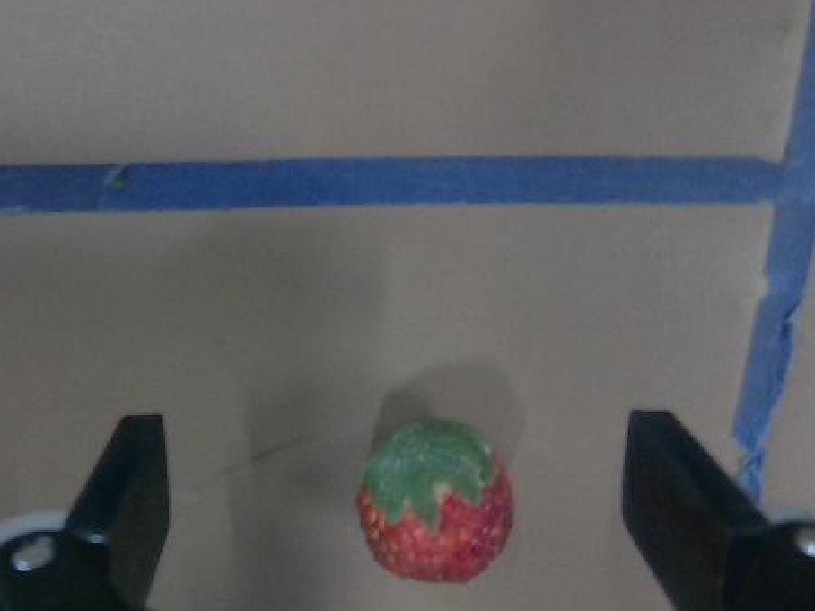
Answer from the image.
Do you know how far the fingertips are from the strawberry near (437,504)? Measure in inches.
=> 0.5 inches
